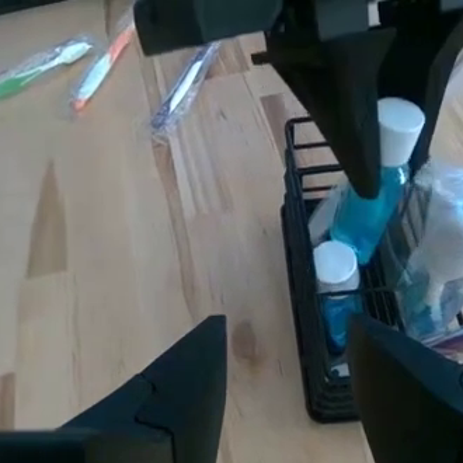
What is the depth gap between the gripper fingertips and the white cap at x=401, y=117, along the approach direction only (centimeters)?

9.9

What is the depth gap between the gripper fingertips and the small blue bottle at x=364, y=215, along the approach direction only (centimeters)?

11.1

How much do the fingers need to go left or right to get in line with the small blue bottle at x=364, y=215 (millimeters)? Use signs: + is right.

43

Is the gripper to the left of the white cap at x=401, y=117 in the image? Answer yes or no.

Yes.

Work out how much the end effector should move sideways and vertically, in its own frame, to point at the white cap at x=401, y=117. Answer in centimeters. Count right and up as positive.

[5.2, 4.2]

